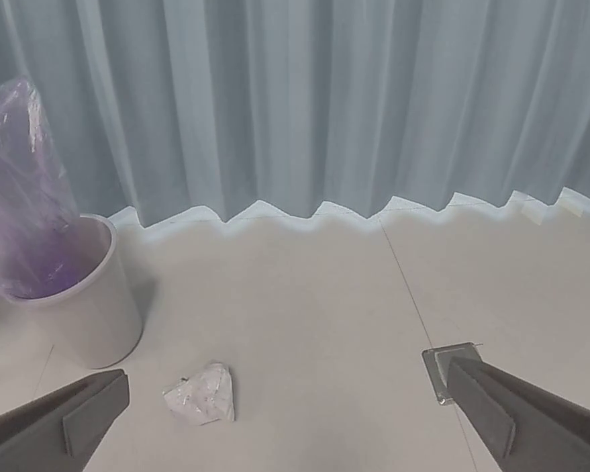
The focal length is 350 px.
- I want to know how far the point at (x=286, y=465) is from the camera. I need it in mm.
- ~499 mm
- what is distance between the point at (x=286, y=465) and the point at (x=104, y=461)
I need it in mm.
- ~306 mm
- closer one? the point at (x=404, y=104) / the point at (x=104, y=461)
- The point at (x=104, y=461)
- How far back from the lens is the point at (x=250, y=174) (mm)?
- ~899 mm
